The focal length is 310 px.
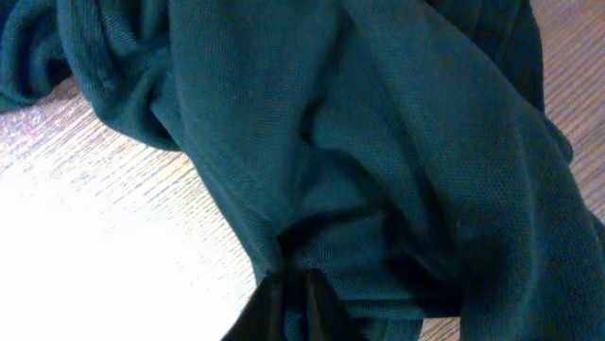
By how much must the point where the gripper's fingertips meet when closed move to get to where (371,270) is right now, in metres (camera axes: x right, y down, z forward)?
(0.027, 0.002, 0.018)

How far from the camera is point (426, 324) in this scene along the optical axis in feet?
0.462

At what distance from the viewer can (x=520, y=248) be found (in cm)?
8.5

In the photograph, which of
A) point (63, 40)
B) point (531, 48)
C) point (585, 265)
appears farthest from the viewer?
point (531, 48)

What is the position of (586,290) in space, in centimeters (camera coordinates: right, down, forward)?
(7.9, 3.3, 8.3)

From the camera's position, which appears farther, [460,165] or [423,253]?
[423,253]

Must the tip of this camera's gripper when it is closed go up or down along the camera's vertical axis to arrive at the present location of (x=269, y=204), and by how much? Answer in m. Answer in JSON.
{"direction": "up", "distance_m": 0.023}

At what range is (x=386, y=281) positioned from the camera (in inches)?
4.39

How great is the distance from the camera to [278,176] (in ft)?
0.333

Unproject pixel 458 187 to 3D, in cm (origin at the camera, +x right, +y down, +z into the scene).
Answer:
(4.5, 0.5, 8.7)

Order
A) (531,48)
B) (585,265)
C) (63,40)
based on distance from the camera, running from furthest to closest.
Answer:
(531,48) → (63,40) → (585,265)

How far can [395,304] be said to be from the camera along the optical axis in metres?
0.113

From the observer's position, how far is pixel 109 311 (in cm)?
14.3

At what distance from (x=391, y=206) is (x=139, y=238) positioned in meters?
0.117

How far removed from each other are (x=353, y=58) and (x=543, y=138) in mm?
63

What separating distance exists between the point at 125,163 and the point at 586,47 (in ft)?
0.746

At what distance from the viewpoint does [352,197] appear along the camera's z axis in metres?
0.113

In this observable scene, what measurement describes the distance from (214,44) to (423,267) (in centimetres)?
10.3

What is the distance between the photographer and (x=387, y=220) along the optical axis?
112mm

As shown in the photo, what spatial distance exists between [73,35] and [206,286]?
0.372ft

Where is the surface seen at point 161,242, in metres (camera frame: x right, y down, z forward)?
(-0.066, 0.034, 0.145)

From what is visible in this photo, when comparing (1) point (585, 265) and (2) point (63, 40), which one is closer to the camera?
(1) point (585, 265)

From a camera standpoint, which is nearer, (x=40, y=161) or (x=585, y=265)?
(x=585, y=265)

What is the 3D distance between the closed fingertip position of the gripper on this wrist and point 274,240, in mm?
19

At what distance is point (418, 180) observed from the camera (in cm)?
9.7

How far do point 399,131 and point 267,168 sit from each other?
0.044 metres

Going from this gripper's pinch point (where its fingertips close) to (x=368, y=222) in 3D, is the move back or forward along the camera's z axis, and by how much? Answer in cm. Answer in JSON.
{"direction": "forward", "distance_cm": 1.7}
